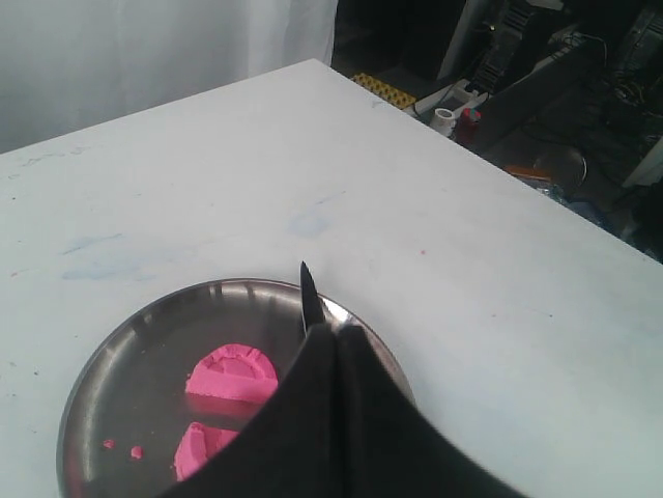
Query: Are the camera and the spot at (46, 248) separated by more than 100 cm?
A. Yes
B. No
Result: B
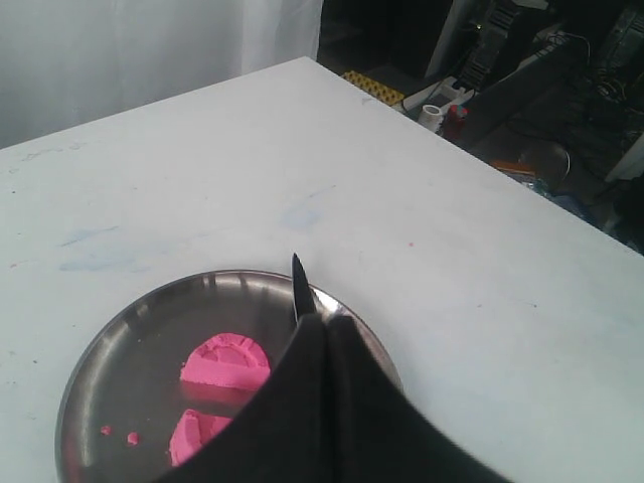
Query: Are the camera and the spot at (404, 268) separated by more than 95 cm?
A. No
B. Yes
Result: A
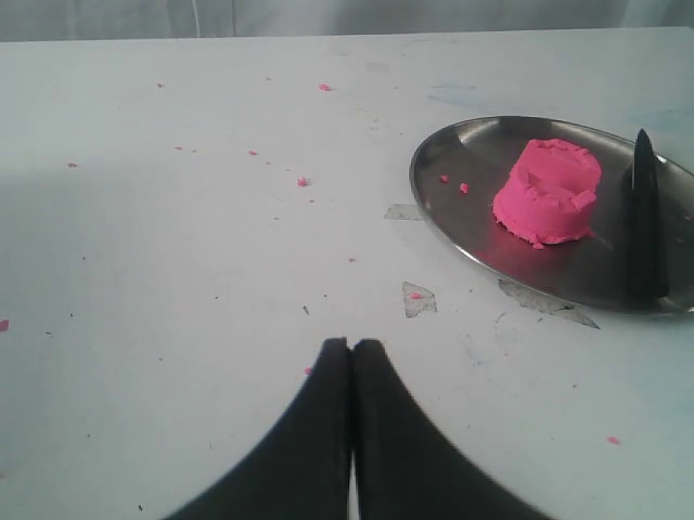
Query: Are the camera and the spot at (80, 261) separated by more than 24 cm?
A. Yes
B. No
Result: A
